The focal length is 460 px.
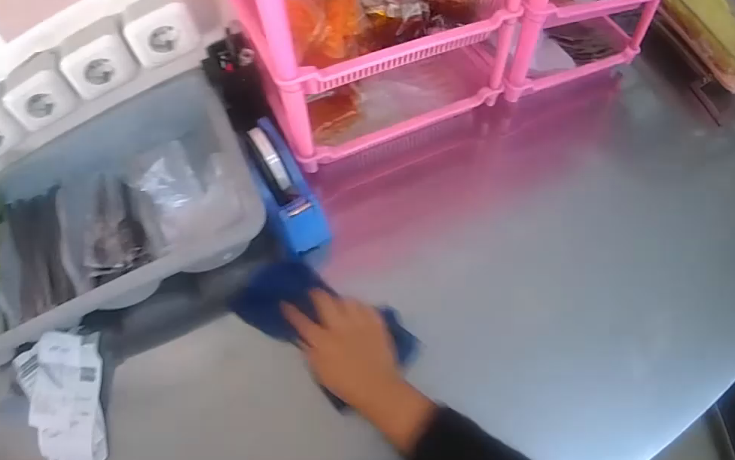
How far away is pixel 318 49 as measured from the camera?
1.560 feet

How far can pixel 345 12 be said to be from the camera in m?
0.462

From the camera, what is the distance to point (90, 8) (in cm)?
42.3

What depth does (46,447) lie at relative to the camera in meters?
0.417

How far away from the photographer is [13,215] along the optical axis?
543mm

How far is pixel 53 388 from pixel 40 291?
13.4 centimetres

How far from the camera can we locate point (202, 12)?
1.797 feet

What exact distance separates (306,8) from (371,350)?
1.225ft

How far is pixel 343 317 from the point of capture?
47.4 centimetres

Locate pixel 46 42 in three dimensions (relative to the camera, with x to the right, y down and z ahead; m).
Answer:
(-0.377, -0.239, 0.428)

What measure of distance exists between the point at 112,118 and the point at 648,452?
3.039 ft

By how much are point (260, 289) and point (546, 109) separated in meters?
0.537

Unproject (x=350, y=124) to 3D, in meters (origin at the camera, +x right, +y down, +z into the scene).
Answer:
(-0.022, -0.149, 0.645)

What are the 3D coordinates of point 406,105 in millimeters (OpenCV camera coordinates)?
(61, -185, 675)

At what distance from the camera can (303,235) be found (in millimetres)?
547

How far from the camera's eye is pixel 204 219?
1.717 feet

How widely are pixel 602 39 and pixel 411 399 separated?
2.154ft
